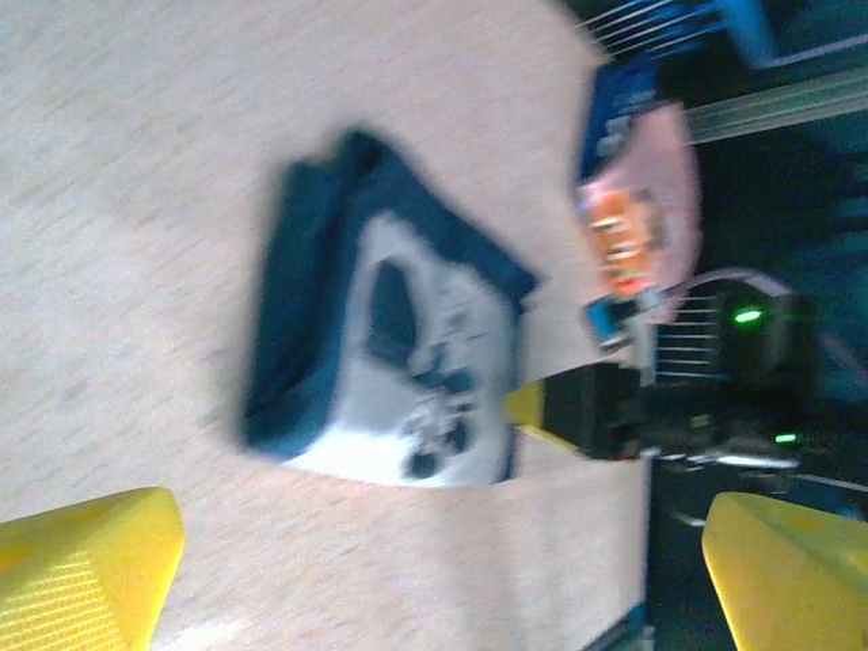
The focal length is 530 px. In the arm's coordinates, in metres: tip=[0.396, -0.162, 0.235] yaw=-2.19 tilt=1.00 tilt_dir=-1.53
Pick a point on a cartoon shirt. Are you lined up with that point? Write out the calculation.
Cartoon shirt: at (393, 346)
Where the gripper would land if it went straight down: (67, 423)
Error right in the picture ≈ 0.159 m
Error up in the picture ≈ 0.037 m
Picture right, in the arm's axes = (cos(yaw), sin(yaw)) = (cos(-2.19), sin(-2.19)) = (-0.580, -0.814)
Picture up, in the arm's axes = (-sin(yaw), cos(yaw)) = (0.814, -0.580)
Move = error right × picture right + error up × picture up = 0.159 × (-0.580, -0.814) + 0.037 × (0.814, -0.580) = (-0.062, -0.151) m
Target = tip + move = (0.396, -0.162) + (-0.062, -0.151) = (0.334, -0.313) m
Distance to move = √((-0.062)² + (-0.151)²) = 0.163 m
Lined up (within 0.02 m)? 0.163 ≥ 0.02, so no
